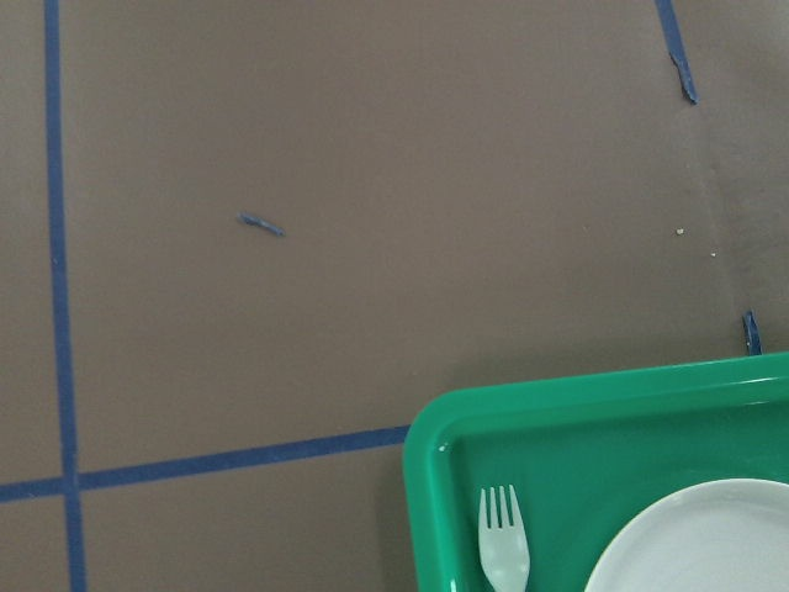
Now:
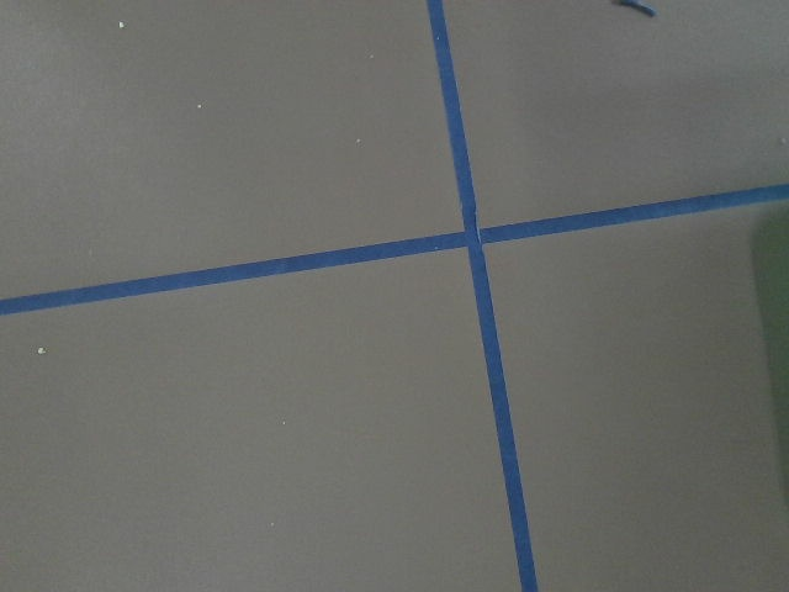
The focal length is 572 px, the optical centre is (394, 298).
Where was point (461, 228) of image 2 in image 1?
[59, 473]
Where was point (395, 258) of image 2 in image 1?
out of view
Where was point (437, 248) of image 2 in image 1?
[31, 495]
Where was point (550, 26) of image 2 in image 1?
[172, 253]
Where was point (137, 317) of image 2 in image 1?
out of view
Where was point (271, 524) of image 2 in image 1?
out of view
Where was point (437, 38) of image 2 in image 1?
[56, 267]
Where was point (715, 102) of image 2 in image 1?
[340, 333]
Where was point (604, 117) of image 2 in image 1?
[221, 350]
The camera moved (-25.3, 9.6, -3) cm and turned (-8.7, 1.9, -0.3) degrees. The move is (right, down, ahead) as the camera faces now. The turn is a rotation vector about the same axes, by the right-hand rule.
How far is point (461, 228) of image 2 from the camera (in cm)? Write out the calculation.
In image 1: (59, 473)
Lens distortion: small
With the camera's turn undone = (59, 473) rotated by (8.7, -1.9, 0.3) degrees = (44, 382)
Shift in x = 44 − 461 = -417 px
Pixels from centre = 44 − 394 = -350 px
Depth = (focal length × move right − pixels from centre × move ahead) ÷ shift = (572 × (-25.3) − (-350) × (-3)) ÷ (-417) = (-14471.6 − 1050) ÷ (-417) = -15521.6 ÷ (-417) = 37.2 cm
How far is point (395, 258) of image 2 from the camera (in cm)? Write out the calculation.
In image 1: out of view, so can't triangulate
Depth ≈ 37.1 cm
